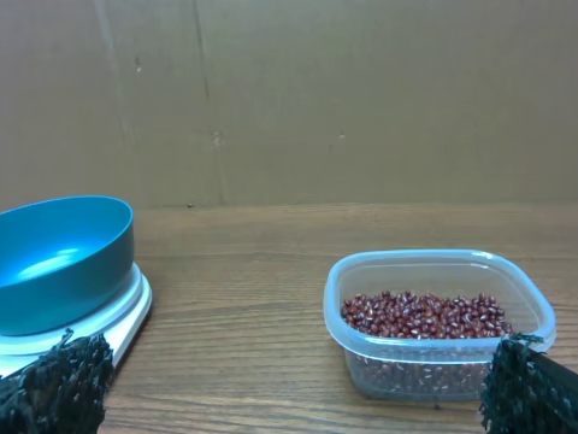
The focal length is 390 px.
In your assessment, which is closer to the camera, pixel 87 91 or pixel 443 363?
pixel 443 363

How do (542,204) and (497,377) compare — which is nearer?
(497,377)

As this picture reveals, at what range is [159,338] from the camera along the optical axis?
0.378 m

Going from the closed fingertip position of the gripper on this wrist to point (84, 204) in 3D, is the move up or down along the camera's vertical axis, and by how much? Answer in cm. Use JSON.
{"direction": "up", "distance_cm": 4.8}

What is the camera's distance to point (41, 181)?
2.221 feet

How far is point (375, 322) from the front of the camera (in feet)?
1.003

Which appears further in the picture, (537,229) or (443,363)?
(537,229)

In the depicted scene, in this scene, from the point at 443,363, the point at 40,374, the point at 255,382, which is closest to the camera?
the point at 40,374

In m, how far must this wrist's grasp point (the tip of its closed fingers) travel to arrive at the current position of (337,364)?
0.255

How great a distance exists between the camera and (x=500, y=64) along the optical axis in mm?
512

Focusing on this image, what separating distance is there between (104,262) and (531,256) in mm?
461

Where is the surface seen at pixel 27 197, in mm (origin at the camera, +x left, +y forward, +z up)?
(457, 696, 35)

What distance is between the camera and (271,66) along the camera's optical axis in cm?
55.0

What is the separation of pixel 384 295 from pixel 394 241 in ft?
0.597

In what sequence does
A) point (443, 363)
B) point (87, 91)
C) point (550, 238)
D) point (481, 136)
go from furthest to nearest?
point (87, 91), point (481, 136), point (550, 238), point (443, 363)

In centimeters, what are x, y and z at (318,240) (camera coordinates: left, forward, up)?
(-4.0, 52.5, -3.1)

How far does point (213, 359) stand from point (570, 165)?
1.855 ft

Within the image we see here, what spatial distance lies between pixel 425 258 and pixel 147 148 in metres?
0.471

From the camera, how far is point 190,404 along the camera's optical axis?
307 mm

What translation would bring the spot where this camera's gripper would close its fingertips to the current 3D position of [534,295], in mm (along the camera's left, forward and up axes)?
(-176, 183, -24)

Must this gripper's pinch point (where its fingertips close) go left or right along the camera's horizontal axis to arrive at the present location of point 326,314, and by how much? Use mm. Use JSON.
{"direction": "right", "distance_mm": 24}

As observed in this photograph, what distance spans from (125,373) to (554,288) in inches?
16.75

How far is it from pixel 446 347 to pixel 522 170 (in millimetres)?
444

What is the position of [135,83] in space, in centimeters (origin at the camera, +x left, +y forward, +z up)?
(22.6, 58.3, 19.7)

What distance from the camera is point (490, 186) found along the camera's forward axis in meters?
0.588

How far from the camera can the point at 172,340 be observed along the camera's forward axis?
0.373m

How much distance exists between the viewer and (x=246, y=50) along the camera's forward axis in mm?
544
